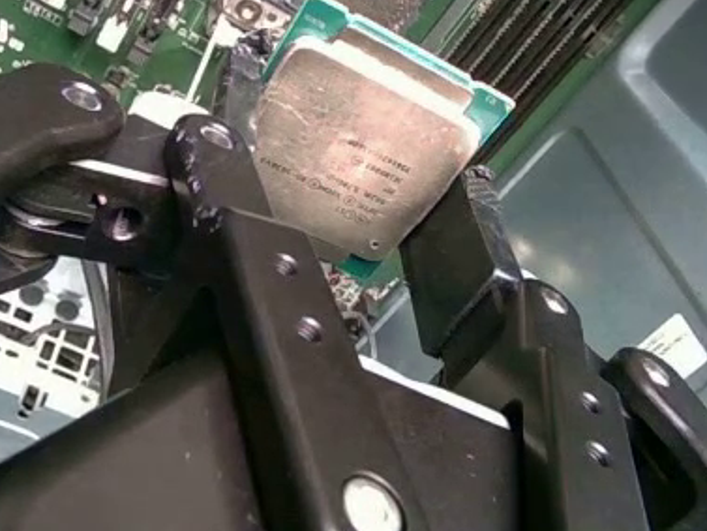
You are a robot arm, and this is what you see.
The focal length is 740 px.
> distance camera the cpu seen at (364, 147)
0.138 meters
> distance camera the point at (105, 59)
0.243 meters
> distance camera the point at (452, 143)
0.140 meters
